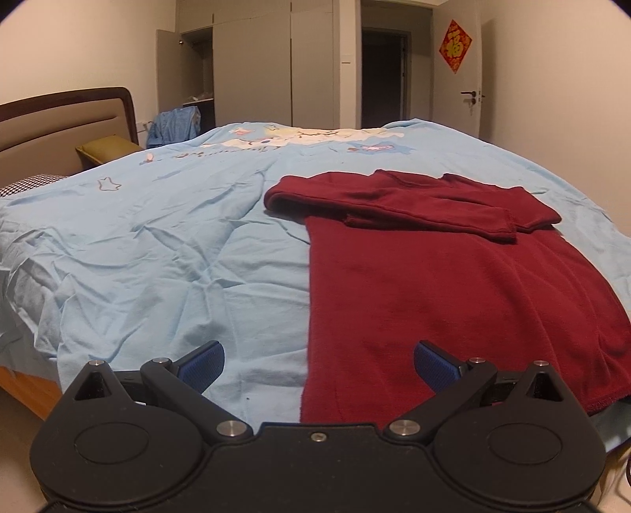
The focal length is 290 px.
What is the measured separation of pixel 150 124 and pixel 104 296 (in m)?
2.838

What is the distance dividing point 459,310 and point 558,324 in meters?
0.106

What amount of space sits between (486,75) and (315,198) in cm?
285.4

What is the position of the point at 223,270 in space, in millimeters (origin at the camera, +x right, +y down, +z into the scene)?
(-90, 3, 252)

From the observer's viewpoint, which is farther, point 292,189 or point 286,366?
point 292,189

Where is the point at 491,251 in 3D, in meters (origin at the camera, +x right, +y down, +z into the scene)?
(0.173, -0.016, 0.271)

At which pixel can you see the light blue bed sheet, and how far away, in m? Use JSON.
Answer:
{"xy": [177, 220], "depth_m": 0.349}

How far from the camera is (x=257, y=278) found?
0.250m

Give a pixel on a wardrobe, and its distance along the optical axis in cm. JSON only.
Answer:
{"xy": [251, 70], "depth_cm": 244.7}

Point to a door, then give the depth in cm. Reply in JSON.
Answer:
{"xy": [469, 87], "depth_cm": 191.0}

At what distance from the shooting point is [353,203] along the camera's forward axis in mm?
357

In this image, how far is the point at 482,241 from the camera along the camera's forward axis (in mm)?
309

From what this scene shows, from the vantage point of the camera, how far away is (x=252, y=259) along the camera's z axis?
0.271m

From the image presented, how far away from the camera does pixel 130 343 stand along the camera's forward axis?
6.76 inches

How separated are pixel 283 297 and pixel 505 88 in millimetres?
2750

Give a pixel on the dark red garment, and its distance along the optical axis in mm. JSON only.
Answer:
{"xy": [433, 284], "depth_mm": 242}

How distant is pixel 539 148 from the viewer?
163.2cm

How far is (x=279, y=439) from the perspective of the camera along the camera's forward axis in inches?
2.26

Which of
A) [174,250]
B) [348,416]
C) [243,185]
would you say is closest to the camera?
[348,416]

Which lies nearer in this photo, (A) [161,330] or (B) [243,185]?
(A) [161,330]

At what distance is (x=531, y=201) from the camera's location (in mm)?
431
